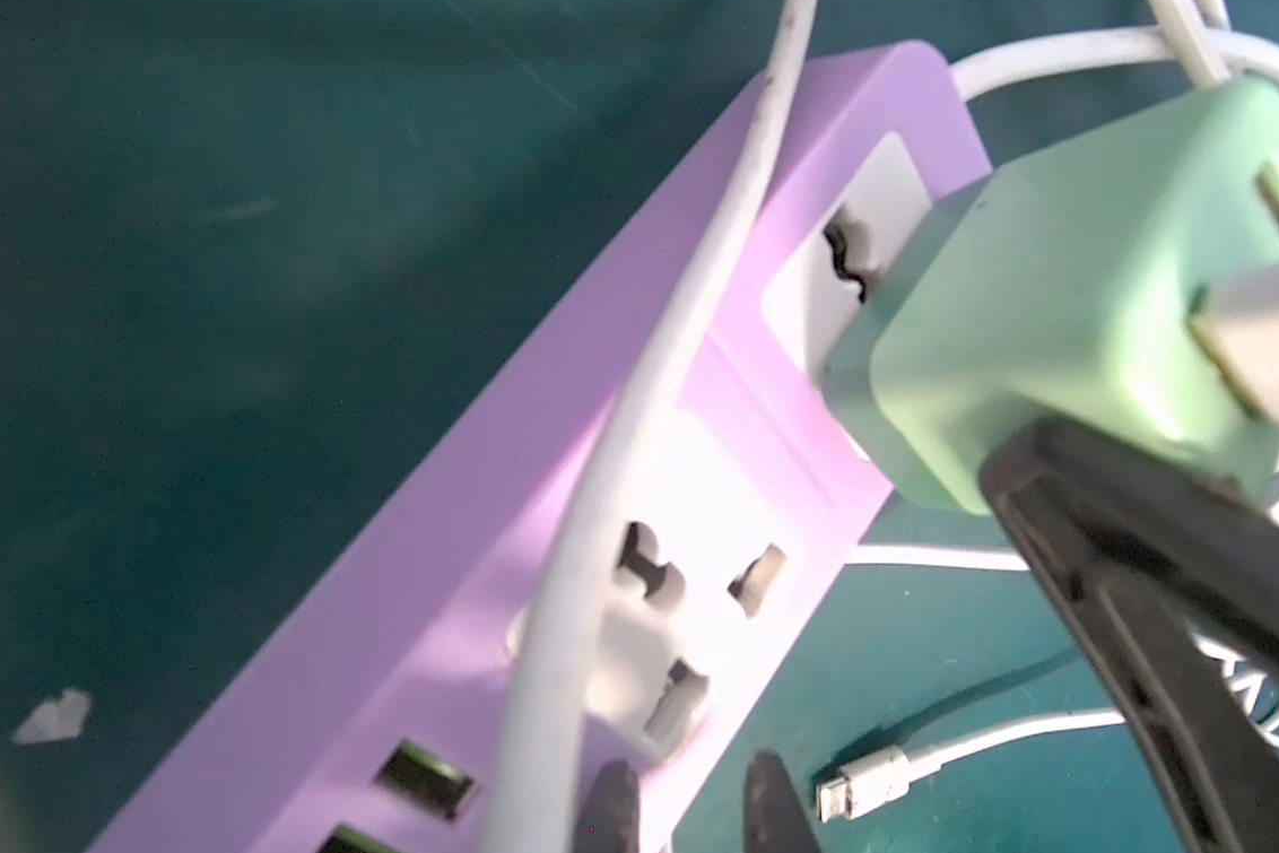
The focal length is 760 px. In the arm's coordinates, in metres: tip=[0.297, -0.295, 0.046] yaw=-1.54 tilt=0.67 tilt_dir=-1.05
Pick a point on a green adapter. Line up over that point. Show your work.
Green adapter: at (1024, 318)
Where the gripper would land: (672, 755)
Offset right in the image: about 0.033 m
Offset up in the image: about 0.053 m
Image right, in the arm's axes = (cos(yaw), sin(yaw)) = (cos(-1.54), sin(-1.54)) = (0.031, -1.000)
Image up, in the arm's axes = (-sin(yaw), cos(yaw)) = (1.000, 0.031)
Move = offset right * image right + offset up * image up = 0.033 * (0.031, -1.000) + 0.053 * (1.000, 0.031) = (0.054, -0.031) m
New position = tip + move = (0.297, -0.295) + (0.054, -0.031) = (0.351, -0.326) m
Distance to move = sqrt(0.054^2 + (-0.031)^2) = 0.062 m
Already lined up (within 0.02 m)? 0.062 >= 0.02, so no
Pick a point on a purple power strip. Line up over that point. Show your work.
Purple power strip: at (383, 666)
Where the gripper would land: (672, 755)
Offset right in the image: about -0.032 m
Offset up in the image: about 0.020 m
Image right, in the arm's axes = (cos(yaw), sin(yaw)) = (cos(-1.54), sin(-1.54)) = (0.031, -1.000)
Image up, in the arm's axes = (-sin(yaw), cos(yaw)) = (1.000, 0.031)
Move = offset right * image right + offset up * image up = -0.032 * (0.031, -1.000) + 0.020 * (1.000, 0.031) = (0.019, 0.033) m
New position = tip + move = (0.297, -0.295) + (0.019, 0.033) = (0.316, -0.262) m
Distance to move = sqrt(0.019^2 + 0.033^2) = 0.038 m
Already lined up (within 0.02 m)? 0.038 >= 0.02, so no
